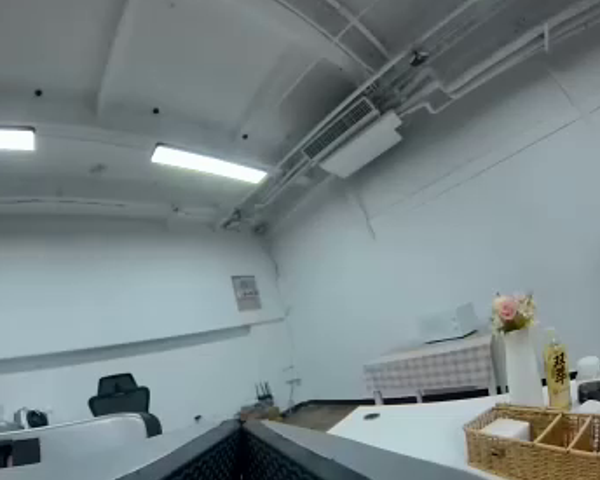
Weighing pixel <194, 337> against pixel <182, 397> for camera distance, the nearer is pixel <182, 397>.
